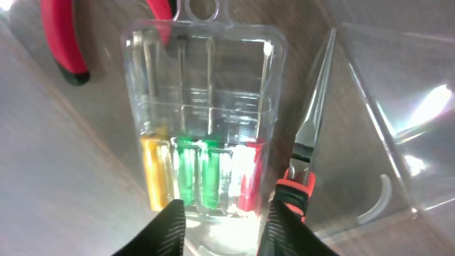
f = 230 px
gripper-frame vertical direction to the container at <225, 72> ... up
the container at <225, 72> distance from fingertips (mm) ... 67
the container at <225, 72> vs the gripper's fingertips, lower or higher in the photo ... higher
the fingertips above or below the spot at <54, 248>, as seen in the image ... above
